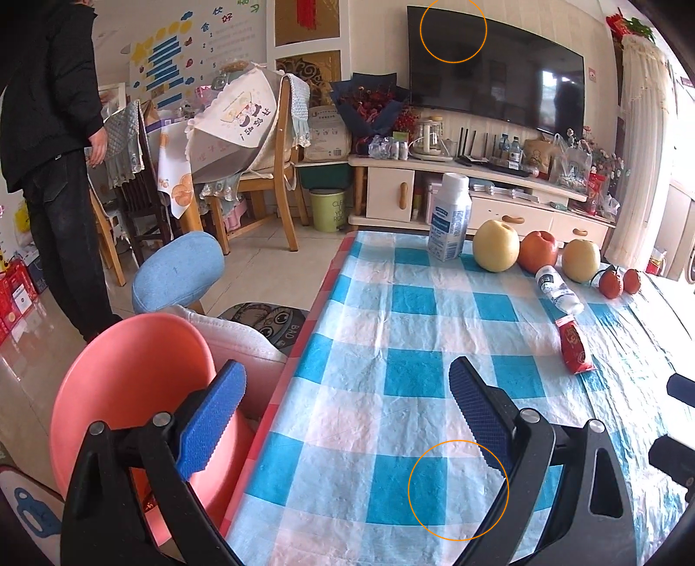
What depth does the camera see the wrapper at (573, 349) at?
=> Its depth is about 21.3cm.
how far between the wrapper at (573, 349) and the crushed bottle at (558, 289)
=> I'd say 12.5cm.
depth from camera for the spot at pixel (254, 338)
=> About 26.3cm from the camera.
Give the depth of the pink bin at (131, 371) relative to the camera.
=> Around 21.4cm.
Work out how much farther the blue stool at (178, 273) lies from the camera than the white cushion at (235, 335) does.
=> Estimated 18.9cm.
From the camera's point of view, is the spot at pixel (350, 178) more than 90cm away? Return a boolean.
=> True
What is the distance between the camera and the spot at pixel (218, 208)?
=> It's about 125.7cm away.
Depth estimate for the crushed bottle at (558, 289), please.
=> 30.3cm.
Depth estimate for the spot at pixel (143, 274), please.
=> Maybe 38.1cm.
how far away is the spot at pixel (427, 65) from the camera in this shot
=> Close to 106.8cm.
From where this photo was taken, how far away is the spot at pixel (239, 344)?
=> Depth: 25.6cm.
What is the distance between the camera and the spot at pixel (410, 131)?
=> Somewhere near 128.0cm.
